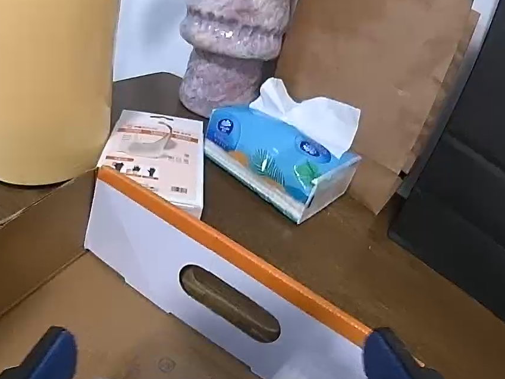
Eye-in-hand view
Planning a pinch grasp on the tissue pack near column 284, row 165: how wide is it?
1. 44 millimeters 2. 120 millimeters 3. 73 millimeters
3
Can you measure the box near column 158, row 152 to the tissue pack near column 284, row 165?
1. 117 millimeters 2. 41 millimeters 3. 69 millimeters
1
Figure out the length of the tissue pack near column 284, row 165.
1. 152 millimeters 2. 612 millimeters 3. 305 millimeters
1
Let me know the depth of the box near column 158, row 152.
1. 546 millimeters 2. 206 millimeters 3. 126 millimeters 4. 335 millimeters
4
